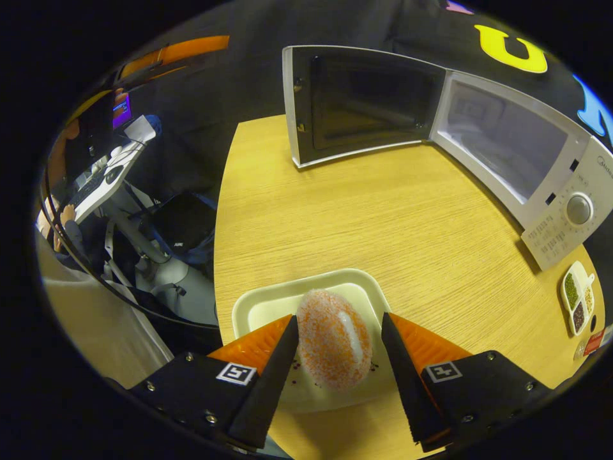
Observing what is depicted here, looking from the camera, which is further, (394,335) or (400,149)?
(400,149)

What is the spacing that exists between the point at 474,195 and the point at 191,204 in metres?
0.962

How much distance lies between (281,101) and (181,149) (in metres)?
0.655

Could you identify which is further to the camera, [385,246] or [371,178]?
[371,178]

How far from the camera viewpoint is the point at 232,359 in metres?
0.082

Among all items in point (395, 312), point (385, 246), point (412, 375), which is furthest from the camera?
point (385, 246)

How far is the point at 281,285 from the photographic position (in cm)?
18.5

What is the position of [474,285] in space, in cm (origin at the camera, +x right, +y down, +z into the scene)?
(19.3, 7.5, 17.0)

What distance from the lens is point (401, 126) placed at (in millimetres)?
332

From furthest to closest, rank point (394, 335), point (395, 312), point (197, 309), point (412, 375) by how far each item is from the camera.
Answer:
point (197, 309), point (395, 312), point (394, 335), point (412, 375)

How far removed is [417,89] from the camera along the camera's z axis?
0.262 m

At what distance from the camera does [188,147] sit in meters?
0.941

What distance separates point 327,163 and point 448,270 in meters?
0.273

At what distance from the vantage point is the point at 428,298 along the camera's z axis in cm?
17.2

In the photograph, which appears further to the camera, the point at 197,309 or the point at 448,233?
the point at 197,309

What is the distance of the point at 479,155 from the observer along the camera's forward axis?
0.918 feet

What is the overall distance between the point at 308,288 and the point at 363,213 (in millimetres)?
134

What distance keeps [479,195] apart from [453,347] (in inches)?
13.44

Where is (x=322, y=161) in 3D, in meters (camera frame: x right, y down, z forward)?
(0.025, -0.139, 0.347)

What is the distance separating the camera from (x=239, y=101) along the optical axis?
2.938 ft

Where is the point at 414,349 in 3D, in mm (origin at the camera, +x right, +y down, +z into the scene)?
(55, 73, 79)

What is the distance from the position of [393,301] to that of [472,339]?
4.31 inches

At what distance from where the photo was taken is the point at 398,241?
0.225 metres
